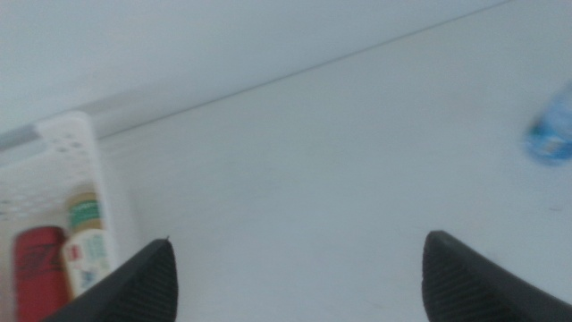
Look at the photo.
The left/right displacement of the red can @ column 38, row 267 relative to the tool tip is 27.2 cm to the left.
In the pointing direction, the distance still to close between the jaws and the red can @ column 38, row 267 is 27.0 cm.
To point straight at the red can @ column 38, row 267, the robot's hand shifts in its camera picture down.
